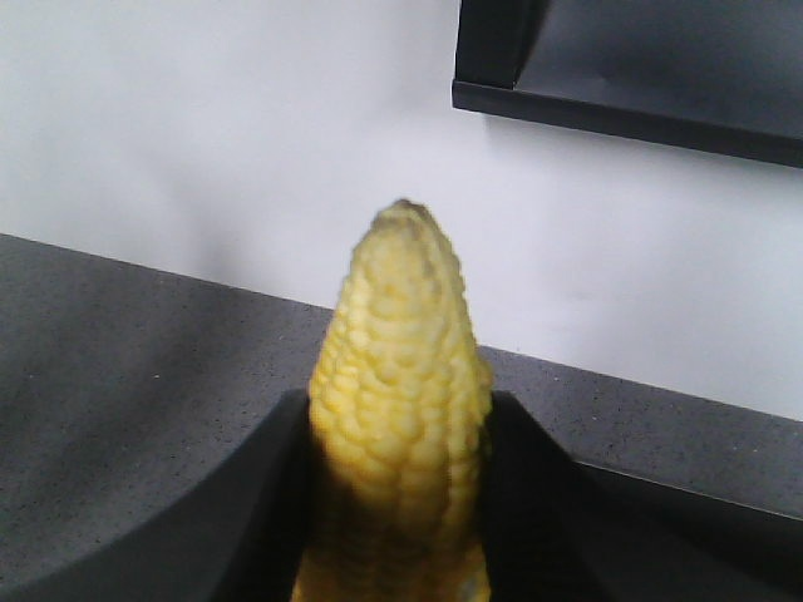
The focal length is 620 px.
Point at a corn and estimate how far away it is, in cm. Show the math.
Pixel: (399, 385)
Opposite edges: (311, 400), (489, 402)
Apparent size = √((489 − 311)² + (402 − 400)²) = 178 px
Real size ≈ 3.0 cm
Distance = focal length × real size ÷ apparent size = 620 × 3.0 ÷ 178 = 10.4 cm
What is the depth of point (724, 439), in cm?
58.3
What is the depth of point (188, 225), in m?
0.645
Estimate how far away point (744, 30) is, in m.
0.334
